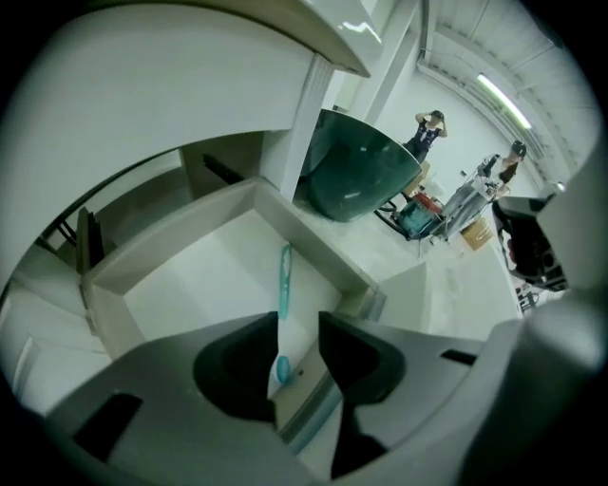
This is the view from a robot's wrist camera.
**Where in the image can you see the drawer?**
column 205, row 280

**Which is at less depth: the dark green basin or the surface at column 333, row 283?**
The surface at column 333, row 283

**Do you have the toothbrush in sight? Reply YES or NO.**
YES

